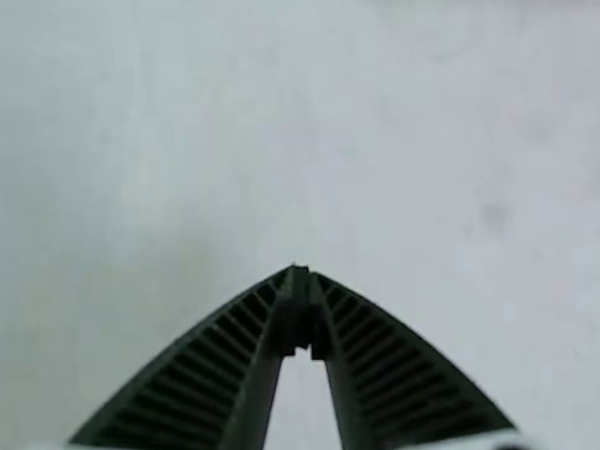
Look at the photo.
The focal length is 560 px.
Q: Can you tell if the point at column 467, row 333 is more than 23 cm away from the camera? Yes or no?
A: No
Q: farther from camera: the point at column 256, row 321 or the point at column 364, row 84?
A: The point at column 364, row 84
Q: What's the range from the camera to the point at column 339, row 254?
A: 19.4 cm
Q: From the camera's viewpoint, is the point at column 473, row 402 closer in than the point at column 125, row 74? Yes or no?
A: Yes
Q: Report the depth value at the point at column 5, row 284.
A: 20.6 cm
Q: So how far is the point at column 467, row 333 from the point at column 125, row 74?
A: 16.5 cm
